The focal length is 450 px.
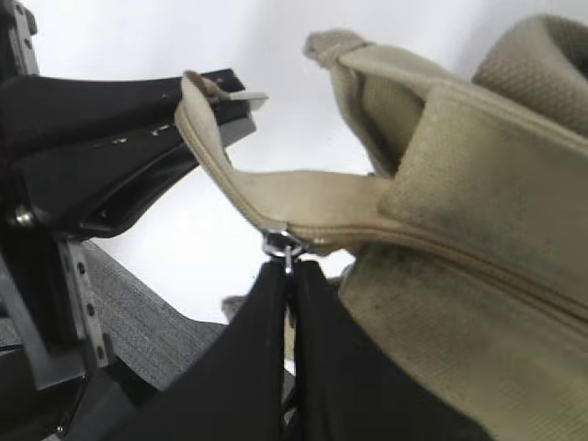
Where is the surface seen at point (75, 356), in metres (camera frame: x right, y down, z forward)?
(-0.076, 0.053, 0.156)

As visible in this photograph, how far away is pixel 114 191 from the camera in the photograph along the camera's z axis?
6.19 inches

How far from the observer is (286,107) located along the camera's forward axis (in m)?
0.345

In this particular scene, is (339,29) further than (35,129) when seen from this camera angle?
Yes

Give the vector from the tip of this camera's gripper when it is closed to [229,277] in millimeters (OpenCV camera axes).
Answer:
(-59, 41, 283)

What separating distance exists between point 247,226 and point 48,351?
0.777 ft

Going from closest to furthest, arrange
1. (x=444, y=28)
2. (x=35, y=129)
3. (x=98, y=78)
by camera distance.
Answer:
(x=35, y=129), (x=444, y=28), (x=98, y=78)

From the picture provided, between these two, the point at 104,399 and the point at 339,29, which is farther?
the point at 104,399

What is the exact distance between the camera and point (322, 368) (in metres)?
0.072

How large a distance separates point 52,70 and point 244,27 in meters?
0.233

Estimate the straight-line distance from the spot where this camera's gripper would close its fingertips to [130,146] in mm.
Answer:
79

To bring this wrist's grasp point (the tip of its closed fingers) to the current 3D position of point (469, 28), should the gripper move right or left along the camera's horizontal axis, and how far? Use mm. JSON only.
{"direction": "right", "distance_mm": 107}

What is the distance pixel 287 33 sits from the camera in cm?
33.3

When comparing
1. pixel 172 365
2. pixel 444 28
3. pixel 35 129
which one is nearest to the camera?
pixel 35 129

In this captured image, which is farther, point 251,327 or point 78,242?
point 78,242

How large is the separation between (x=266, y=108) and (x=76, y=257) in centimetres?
21.7

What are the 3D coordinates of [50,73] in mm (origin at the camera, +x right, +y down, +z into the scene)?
(-248, -132, 461)

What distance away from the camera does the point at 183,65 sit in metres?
0.383

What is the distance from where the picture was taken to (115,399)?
1.430ft

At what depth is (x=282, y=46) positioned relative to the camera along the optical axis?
1.105 ft

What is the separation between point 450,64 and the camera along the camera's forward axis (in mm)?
286

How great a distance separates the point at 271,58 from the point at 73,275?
0.234m

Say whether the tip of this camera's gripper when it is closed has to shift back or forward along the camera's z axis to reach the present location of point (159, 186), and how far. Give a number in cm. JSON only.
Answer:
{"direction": "forward", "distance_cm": 5.1}

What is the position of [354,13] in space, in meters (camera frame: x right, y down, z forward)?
(0.039, -0.129, 0.307)

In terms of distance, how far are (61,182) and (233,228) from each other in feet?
0.799

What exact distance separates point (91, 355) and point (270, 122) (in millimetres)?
232

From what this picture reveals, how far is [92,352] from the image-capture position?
16.1 centimetres
